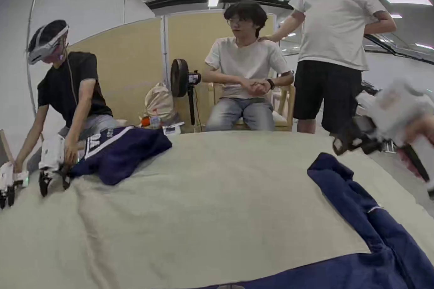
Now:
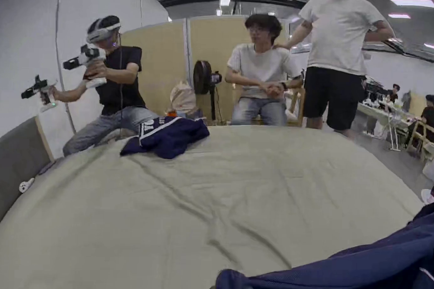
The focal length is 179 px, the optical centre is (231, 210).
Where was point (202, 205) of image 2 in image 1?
[125, 279]
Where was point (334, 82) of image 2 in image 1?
[330, 77]
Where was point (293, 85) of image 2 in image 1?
[282, 82]
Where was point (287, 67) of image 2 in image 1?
[274, 62]
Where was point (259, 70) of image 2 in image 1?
[242, 66]
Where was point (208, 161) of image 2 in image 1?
[156, 191]
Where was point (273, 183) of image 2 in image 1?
[245, 232]
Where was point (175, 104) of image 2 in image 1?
[150, 108]
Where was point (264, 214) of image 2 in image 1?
out of view
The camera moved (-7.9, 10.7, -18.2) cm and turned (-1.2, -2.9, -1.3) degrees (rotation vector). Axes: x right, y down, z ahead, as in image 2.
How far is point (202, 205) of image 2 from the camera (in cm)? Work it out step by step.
Same point in image 1: (125, 279)
Lens distortion: too large to triangulate
Estimated depth: about 41.6 cm
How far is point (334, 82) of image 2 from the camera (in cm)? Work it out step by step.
Same point in image 1: (330, 77)
Lens distortion: too large to triangulate
Estimated depth: about 83.5 cm
